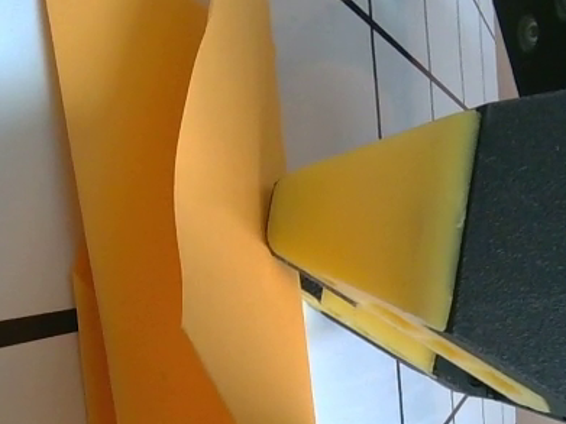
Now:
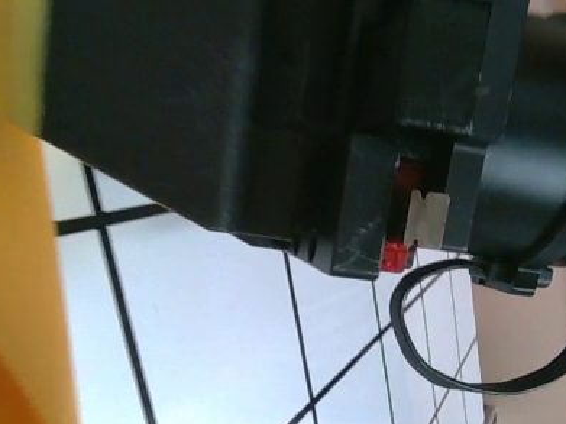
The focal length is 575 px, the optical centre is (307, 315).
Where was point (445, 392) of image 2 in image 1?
out of view
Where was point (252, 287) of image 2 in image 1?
[371, 358]
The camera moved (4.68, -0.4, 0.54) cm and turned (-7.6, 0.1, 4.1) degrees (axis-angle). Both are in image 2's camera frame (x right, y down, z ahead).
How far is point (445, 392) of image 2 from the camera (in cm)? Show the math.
In image 1: out of view, so can't triangulate
Depth ≈ 49.2 cm
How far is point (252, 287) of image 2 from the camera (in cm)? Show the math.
In image 1: (371, 358)
Lens distortion: small
Corrected for the turn = (371, 358) rotated by (7.6, -0.1, -4.1) degrees = (370, 277)
Parallax in x = 370 - 252 = 118 px
Pixels from centre = 370 - 307 = 63 px
Depth = (focal length × move right - pixels from centre × move ahead) / parallax = (575 × 4.68 - 63 × 0.54) / 118 = (2691 - 34.02) / 118 = 2656.98 / 118 = 22.5 cm
